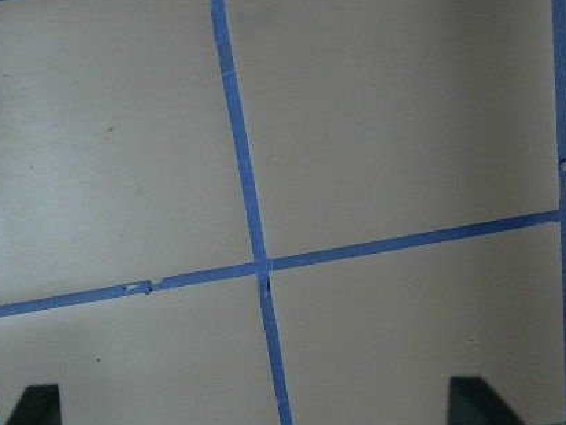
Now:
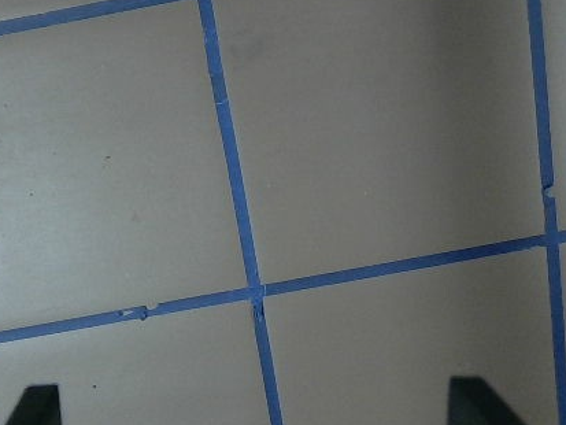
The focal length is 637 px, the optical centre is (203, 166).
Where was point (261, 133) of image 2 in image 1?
[268, 105]
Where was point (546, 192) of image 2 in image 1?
[562, 166]
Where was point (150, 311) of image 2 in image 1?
[154, 286]
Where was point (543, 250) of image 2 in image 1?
[557, 225]
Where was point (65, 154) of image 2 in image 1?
[66, 126]
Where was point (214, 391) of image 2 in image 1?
[219, 365]
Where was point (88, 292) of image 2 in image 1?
[91, 267]
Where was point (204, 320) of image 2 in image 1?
[209, 294]
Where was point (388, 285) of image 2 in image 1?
[397, 261]
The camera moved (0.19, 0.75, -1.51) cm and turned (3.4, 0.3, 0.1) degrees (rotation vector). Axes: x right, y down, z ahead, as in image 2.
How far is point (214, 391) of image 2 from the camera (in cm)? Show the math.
Match in image 1: (219, 365)
Lens distortion: small
Without the rotation = (219, 365) rotated by (-3.4, -0.3, -0.1) degrees = (216, 407)
Parallax in y = 407 − 391 = 16 px
Pixels from centre = 407 − 166 = 241 px
Depth = (focal length × move down − pixels from centre × move ahead) ÷ parallax = (637 × 0.75 − 241 × (-1.51)) ÷ 16 = (477.75 − (-363.91)) ÷ 16 = 841.66 ÷ 16 = 52.6 cm
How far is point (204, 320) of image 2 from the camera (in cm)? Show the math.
Match in image 1: (209, 294)
Lens distortion: small
Without the rotation = (209, 294) rotated by (-3.4, -0.3, -0.1) degrees = (206, 334)
Parallax in y = 334 − 320 = 14 px
Pixels from centre = 334 − 166 = 168 px
Depth = (focal length × move down − pixels from centre × move ahead) ÷ parallax = (637 × 0.75 − 168 × (-1.51)) ÷ 14 = (477.75 − (-253.68)) ÷ 14 = 731.43 ÷ 14 = 52.2 cm
